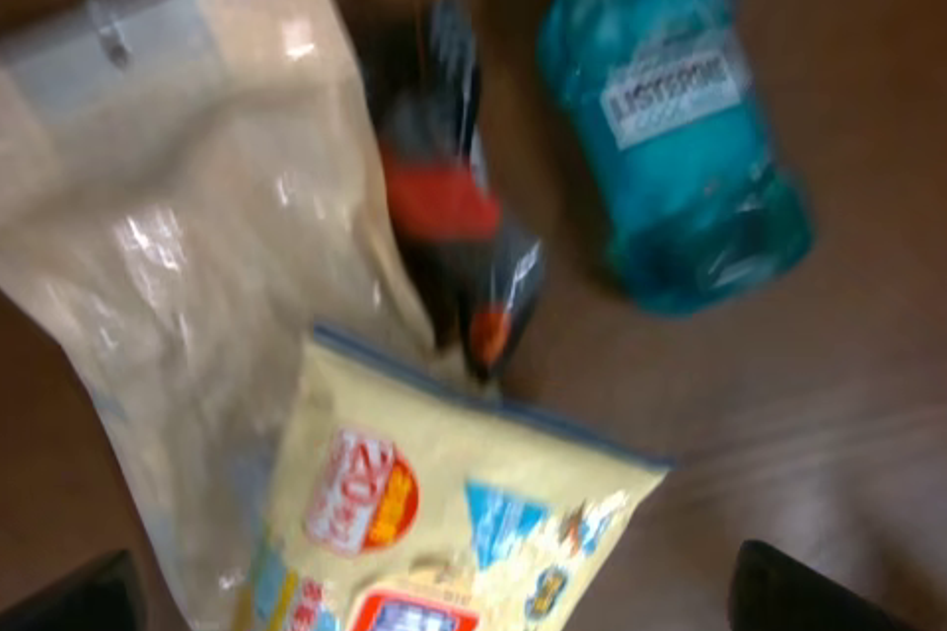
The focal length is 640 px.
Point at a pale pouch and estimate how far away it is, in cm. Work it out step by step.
Pixel: (135, 152)
Endpoints: (70, 359), (377, 165)
Size in pixels = √((377 − 70)² + (359 − 165)²) = 363 px
Physical size ≈ 13.3 cm
Depth = focal length × physical size / size in pixels = 640 × 13.3 / 363 = 23.4 cm
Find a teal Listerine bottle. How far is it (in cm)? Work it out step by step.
Pixel: (644, 66)
Endpoints: (592, 166), (758, 108)
Size in pixels = √((758 − 592)² + (166 − 108)²) = 176 px
Physical size ≈ 6.3 cm
Depth = focal length × physical size / size in pixels = 640 × 6.3 / 176 = 22.9 cm
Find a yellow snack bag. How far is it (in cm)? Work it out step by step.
Pixel: (450, 501)
Endpoints: (267, 518), (572, 605)
Size in pixels = √((572 − 267)² + (605 − 518)²) = 317 px
Physical size ≈ 11.0 cm
Depth = focal length × physical size / size in pixels = 640 × 11.0 / 317 = 22.2 cm
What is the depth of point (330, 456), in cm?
20.6
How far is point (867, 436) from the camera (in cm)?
28.7
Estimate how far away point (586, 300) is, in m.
0.27
